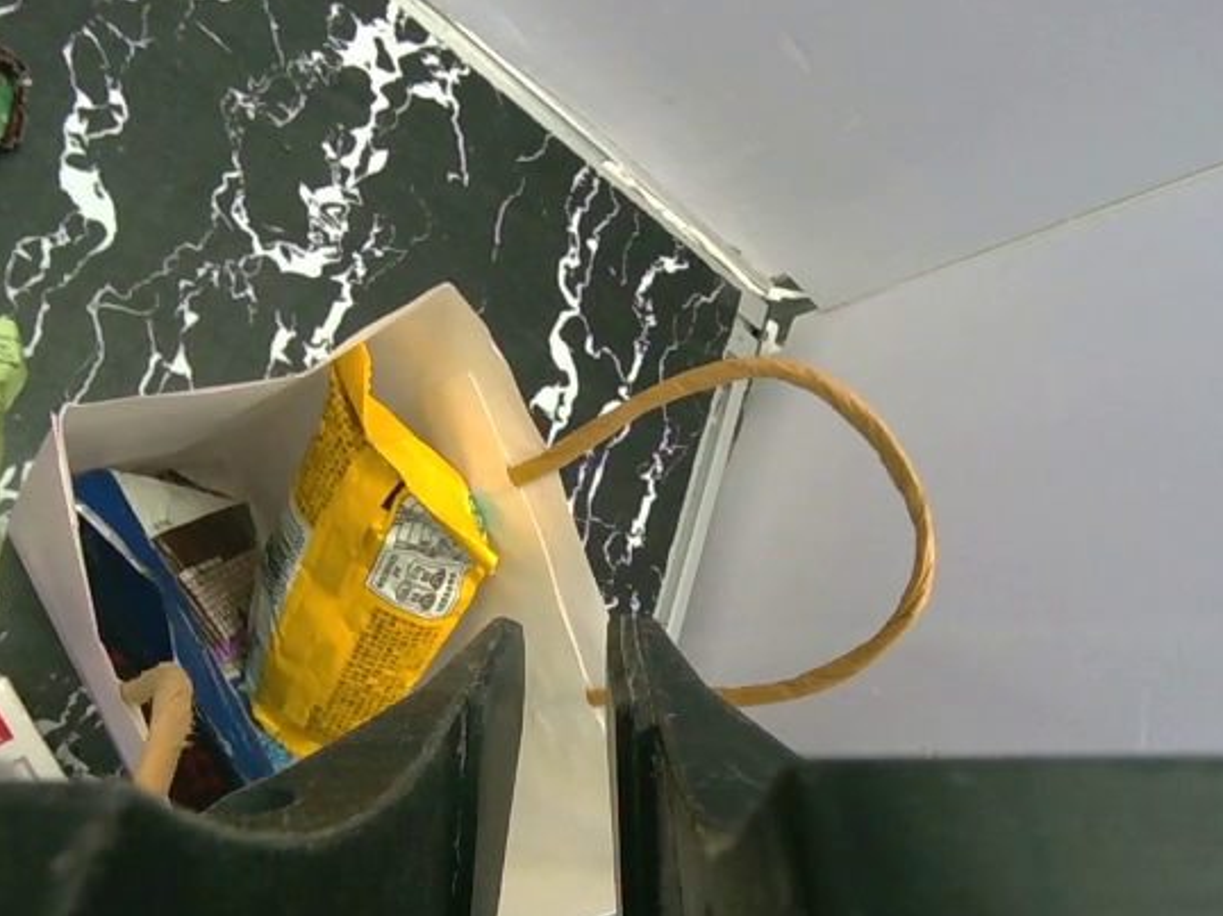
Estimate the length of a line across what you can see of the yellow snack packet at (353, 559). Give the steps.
Real span ≈ 5.6 cm
Edges: (275, 530), (469, 603)
Span in pixels = √((469 - 275)² + (603 - 530)²) = 207 px
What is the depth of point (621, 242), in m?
0.51
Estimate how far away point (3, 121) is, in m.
0.31
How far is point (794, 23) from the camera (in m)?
0.43
